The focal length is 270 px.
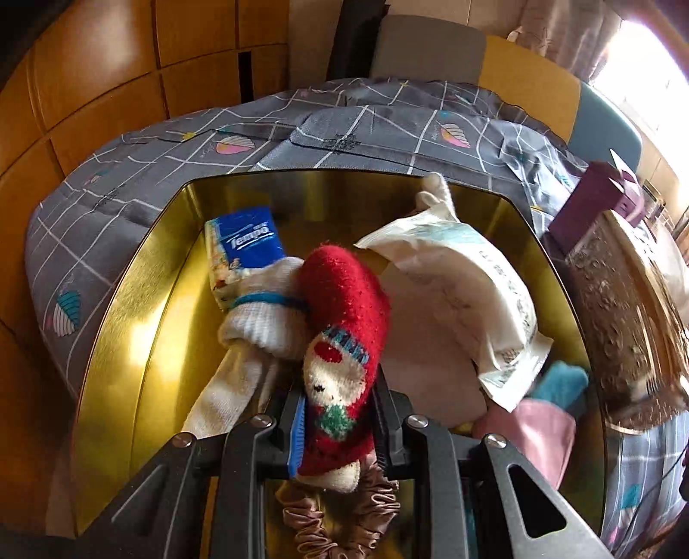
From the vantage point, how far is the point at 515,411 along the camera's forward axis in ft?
0.316

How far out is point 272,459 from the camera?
0.210 ft

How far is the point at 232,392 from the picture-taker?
10.6 cm

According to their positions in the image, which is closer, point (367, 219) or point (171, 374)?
point (171, 374)

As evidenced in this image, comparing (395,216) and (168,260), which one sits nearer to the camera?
(168,260)

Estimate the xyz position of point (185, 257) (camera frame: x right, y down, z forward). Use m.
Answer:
(-0.128, -0.036, 0.193)

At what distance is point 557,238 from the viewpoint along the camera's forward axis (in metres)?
0.238

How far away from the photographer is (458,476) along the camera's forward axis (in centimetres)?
5.1

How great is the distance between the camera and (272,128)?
1.063 ft

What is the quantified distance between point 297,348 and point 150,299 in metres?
0.121

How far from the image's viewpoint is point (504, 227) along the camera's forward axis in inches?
7.56

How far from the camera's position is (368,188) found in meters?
0.191

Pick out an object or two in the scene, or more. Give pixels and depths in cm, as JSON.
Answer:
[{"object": "shiny gold tin", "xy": [129, 310], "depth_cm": 12.7}, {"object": "fuzzy red knitted sock", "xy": [344, 327], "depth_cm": 9.9}]

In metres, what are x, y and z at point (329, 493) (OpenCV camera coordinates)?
(-0.005, 0.099, 0.110)

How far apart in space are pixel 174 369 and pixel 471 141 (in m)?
0.553

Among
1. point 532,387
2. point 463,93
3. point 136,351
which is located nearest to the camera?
point 532,387

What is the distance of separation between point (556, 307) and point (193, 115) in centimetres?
74.7

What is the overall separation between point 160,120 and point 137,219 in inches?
25.45
